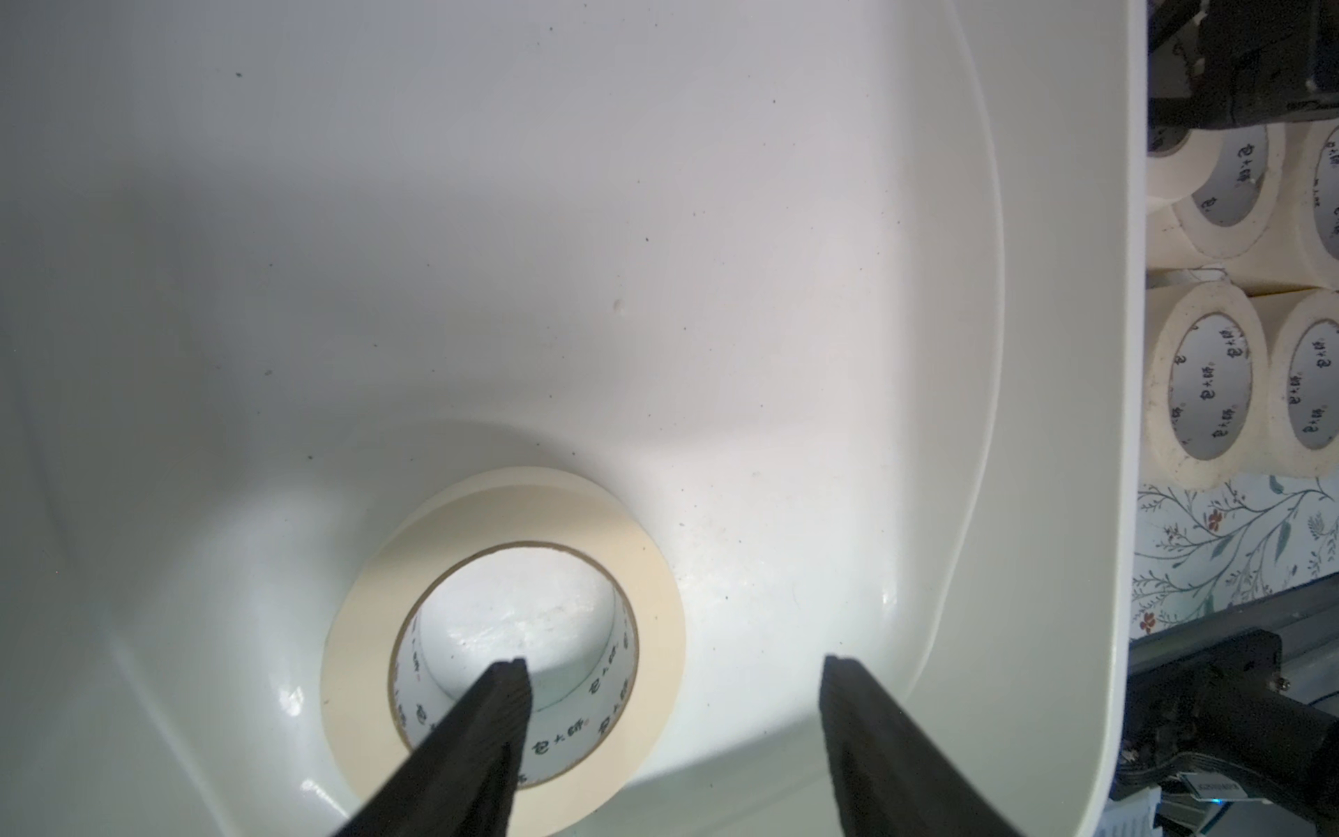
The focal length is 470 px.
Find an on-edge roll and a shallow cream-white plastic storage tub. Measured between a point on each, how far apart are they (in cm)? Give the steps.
On-edge roll: pixel (1206, 356), depth ~ 29.3 cm
Shallow cream-white plastic storage tub: pixel (727, 257), depth ~ 20.7 cm
Difference across the image ~ 31.2 cm
Depth difference = 29.3 - 20.7 = 8.6 cm
Total distance = sqrt(difference across the image**2 + depth difference**2) = sqrt(31.2**2 + 8.6**2) = 32.4 cm
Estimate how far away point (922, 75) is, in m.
0.22
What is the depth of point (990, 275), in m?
0.20
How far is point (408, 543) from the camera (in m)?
0.14
